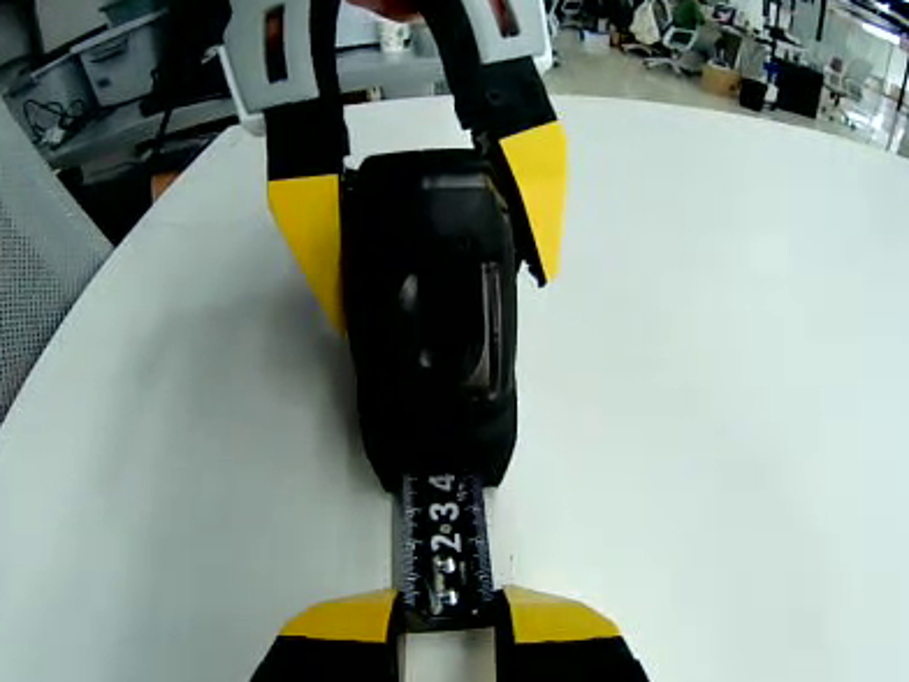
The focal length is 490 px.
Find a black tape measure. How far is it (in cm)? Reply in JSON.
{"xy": [446, 578], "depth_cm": 11.6}
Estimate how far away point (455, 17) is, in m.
0.122
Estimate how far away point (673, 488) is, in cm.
14.8
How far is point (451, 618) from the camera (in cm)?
11.1
